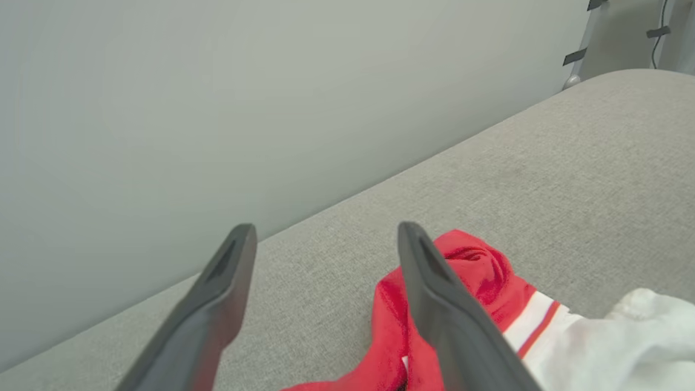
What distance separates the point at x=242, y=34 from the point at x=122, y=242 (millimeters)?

284 mm

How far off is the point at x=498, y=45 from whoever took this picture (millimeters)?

563 mm

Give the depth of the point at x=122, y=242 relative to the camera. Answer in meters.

0.417 m

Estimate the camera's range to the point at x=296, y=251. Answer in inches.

11.6 in

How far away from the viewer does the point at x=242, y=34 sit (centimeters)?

38.2 cm

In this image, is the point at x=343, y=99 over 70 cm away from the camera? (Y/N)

N

